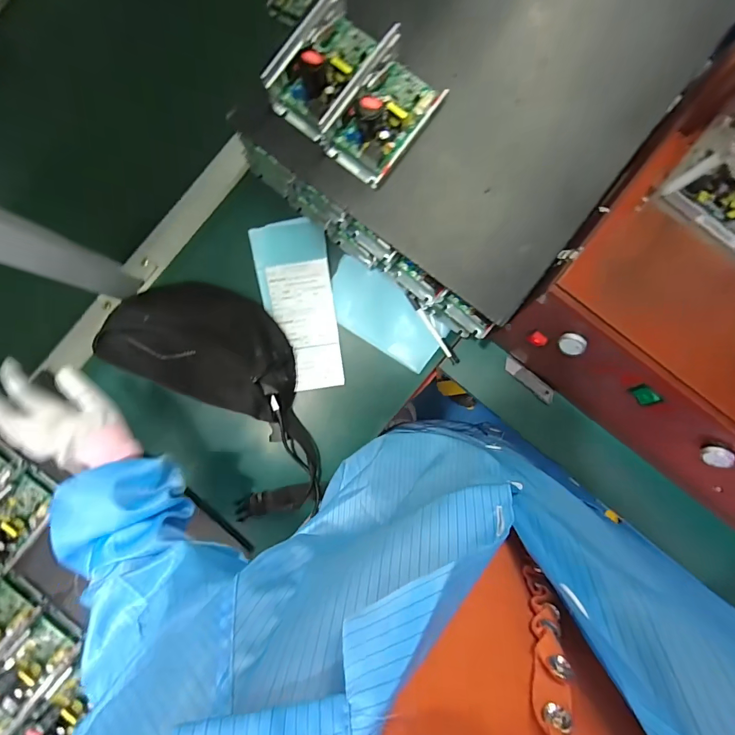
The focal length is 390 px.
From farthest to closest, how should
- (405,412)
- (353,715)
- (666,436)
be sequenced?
(405,412) > (666,436) > (353,715)

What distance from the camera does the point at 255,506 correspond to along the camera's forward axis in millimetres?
553

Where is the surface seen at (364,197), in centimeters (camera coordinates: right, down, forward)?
(-0.4, -19.1, 44.0)

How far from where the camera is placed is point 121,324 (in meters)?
0.533

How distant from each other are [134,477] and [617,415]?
567 mm

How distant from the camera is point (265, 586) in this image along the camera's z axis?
254mm

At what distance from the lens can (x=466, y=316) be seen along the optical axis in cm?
48.7

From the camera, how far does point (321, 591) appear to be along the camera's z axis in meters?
0.244

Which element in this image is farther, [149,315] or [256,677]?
[149,315]

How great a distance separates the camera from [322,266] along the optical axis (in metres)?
0.556

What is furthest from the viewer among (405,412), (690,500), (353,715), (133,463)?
(405,412)

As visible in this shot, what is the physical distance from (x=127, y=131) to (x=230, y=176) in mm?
129

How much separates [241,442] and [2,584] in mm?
379

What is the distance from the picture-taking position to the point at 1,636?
1.751 feet

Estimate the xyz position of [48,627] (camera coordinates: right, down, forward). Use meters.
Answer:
(-0.449, 0.367, 0.551)

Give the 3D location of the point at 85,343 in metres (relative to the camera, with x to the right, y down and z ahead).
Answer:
(-0.415, -0.036, 0.575)

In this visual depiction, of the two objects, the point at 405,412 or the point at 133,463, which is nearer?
the point at 133,463

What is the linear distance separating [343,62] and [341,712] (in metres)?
0.516

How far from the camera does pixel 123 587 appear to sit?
0.341 meters

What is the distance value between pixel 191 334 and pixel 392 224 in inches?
11.97

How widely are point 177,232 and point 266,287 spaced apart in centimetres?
15.5

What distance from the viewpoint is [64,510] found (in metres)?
0.375

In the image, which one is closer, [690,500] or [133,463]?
[133,463]
